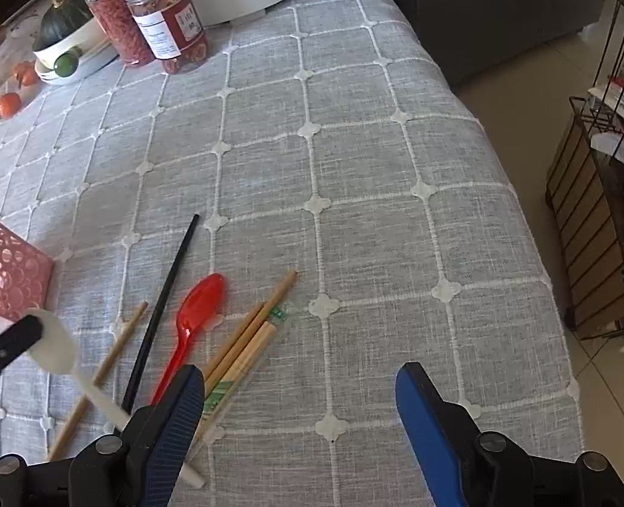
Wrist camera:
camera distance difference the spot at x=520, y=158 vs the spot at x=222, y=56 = 23.9 cm
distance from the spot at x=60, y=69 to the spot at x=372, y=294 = 40.5 cm
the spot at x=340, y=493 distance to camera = 16.3 cm
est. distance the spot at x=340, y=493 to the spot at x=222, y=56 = 38.3 cm
